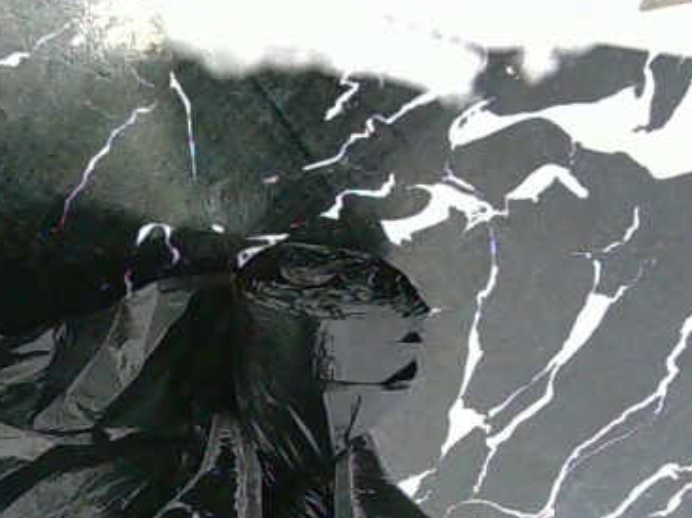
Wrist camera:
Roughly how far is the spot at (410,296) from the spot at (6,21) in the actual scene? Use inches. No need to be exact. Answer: 3
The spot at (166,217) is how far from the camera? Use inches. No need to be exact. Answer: 5
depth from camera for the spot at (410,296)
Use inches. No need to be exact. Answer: 5
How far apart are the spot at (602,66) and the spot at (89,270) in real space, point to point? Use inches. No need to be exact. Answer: 4
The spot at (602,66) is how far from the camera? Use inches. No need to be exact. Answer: 5
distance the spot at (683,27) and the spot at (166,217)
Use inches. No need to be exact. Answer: 4
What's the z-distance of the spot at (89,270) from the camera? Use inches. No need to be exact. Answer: 5
